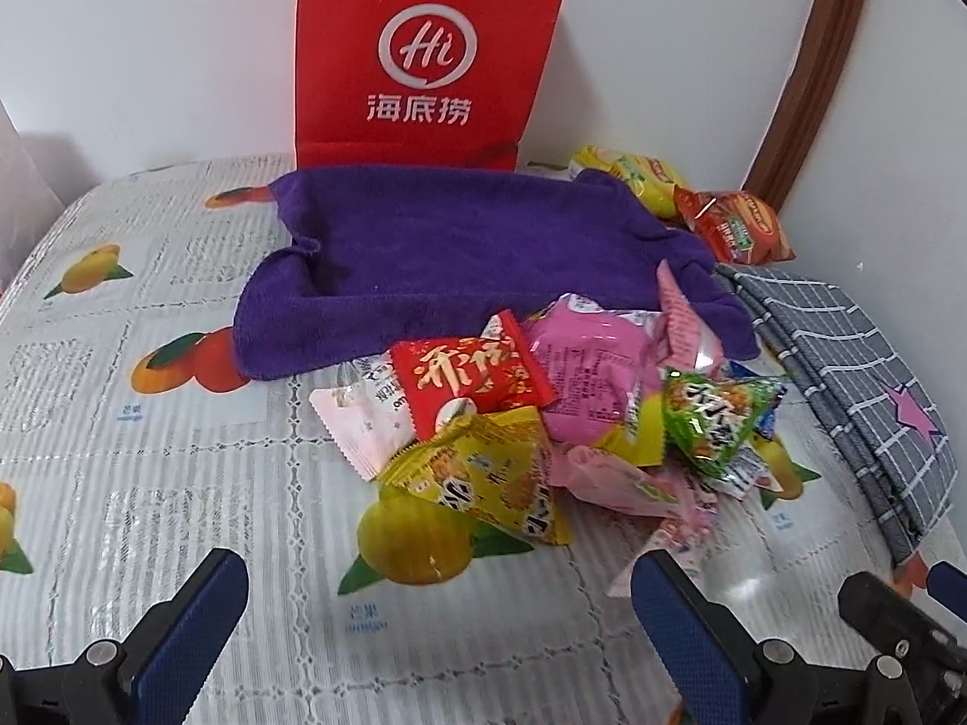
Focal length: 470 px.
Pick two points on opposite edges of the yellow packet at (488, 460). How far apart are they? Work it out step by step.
True size ≈ 4.9 cm
Edges: (470, 516), (504, 412)
Size in pixels = √((504 - 470)² + (516 - 412)²) = 109 px
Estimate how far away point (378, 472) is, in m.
0.21
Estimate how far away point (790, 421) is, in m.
0.29
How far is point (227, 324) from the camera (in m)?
0.27
